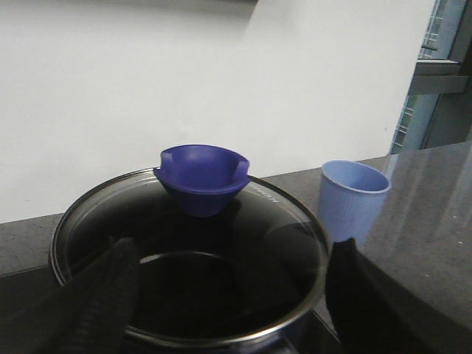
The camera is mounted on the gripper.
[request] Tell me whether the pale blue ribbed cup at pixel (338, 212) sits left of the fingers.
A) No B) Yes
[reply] A)
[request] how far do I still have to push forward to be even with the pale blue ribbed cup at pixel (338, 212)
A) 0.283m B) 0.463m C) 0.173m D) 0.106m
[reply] A)
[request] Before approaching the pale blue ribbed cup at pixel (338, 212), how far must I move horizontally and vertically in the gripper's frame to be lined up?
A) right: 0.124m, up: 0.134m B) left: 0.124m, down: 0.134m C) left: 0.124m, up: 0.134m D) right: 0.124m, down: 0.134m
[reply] D)
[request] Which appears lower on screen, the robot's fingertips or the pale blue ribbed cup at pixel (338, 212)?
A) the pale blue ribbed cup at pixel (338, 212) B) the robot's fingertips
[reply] B)
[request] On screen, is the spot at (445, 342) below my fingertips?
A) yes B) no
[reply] A)
